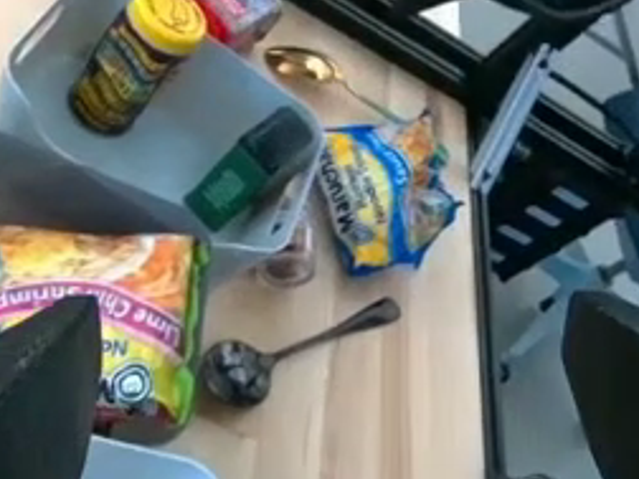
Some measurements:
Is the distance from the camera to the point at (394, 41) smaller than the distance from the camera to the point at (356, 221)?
no
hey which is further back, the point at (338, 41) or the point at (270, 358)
point at (338, 41)
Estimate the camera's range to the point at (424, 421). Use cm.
59.9
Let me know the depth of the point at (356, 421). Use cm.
56.2
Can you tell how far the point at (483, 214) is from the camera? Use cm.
76.4
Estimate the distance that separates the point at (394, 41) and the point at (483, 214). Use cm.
18.7
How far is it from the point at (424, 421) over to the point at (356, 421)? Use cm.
6.2
